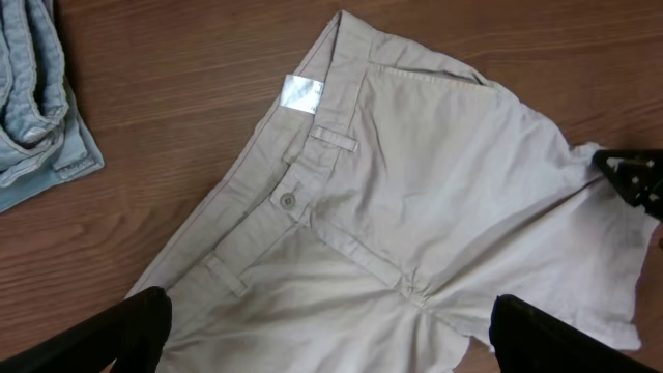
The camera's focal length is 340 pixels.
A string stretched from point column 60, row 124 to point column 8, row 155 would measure 5 centimeters.
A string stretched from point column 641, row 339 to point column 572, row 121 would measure 31 centimeters.
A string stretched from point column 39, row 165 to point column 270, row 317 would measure 26 centimeters.
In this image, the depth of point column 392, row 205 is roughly 40 centimeters.
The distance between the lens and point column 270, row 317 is 38 centimeters.
